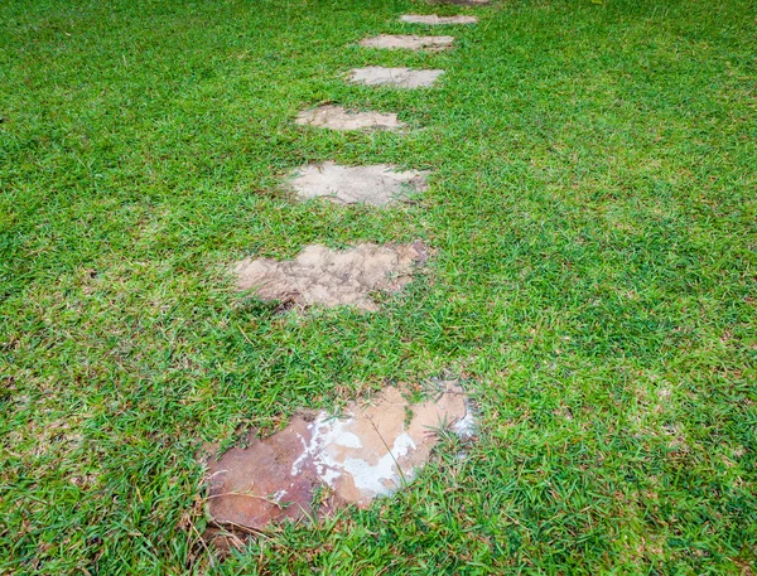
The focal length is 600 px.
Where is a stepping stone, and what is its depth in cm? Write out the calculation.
Pixel: (333, 458)
Edges: (210, 503), (467, 410)
Span in pixels = √((467 - 210)² + (503 - 410)²) = 273 px
True span ≈ 47.7 cm
Distance = focal length · true span / span in pixels = 600 · 47.7 / 273 = 104.8 cm
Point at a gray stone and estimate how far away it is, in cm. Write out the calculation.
Pixel: (332, 275)
Edges: (239, 282), (423, 262)
Span in pixels = √((423 - 239)² + (282 - 262)²) = 185 px
True span ≈ 43.4 cm
Distance = focal length · true span / span in pixels = 600 · 43.4 / 185 = 140.8 cm
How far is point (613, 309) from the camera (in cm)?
128.3
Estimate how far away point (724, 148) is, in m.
1.848
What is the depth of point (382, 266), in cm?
143.0
